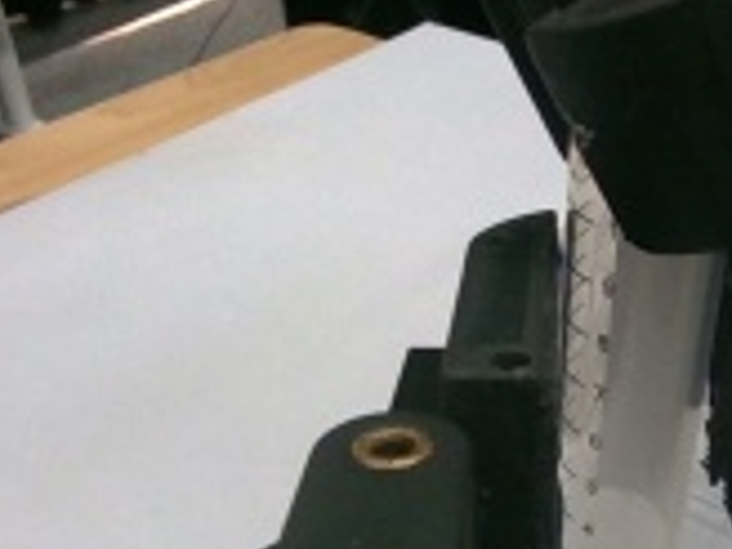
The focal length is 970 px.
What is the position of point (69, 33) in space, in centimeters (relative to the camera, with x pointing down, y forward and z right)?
(-52.6, 225.9, -62.9)

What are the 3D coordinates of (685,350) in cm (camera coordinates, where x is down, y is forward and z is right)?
(0.7, 8.8, 3.0)

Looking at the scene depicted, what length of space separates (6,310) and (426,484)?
13.08 inches

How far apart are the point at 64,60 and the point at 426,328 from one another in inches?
77.02

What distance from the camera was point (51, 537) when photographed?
11.20 inches

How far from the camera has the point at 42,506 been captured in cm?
29.4

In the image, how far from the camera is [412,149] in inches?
17.77

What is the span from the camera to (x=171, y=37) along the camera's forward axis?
7.282 feet

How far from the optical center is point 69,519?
0.289 m

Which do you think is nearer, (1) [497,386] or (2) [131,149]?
(1) [497,386]

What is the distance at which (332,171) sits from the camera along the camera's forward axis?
44.1 centimetres

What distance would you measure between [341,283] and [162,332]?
0.065m

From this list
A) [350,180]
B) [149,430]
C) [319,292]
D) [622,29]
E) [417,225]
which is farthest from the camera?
[350,180]

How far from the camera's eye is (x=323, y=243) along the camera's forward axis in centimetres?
39.4

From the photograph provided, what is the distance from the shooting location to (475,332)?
0.083 metres

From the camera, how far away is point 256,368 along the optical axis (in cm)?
33.5

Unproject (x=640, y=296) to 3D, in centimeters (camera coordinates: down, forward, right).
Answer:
(0.2, 8.6, 2.5)

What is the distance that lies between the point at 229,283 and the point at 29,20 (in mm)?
2084

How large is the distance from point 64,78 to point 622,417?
2109mm

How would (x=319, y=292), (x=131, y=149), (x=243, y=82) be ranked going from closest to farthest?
(x=319, y=292) < (x=131, y=149) < (x=243, y=82)

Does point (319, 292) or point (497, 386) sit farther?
point (319, 292)

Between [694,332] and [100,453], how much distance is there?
0.824ft
